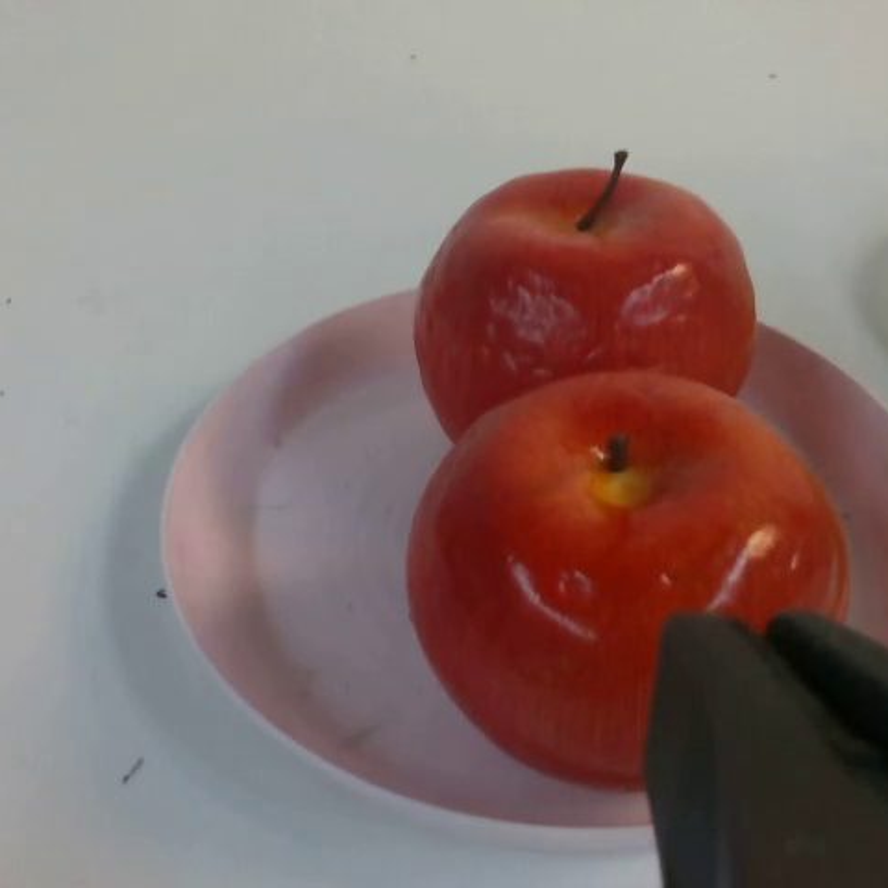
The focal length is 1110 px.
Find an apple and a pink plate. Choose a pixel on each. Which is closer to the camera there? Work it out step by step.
Apple: pixel (615, 500), depth ≈ 20.1 cm
Pink plate: pixel (298, 476), depth ≈ 31.0 cm
Depths: 20.1 < 31.0
Closer to the camera: apple
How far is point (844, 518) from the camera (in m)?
0.276
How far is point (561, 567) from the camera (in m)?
0.195
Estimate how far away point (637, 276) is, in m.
0.239
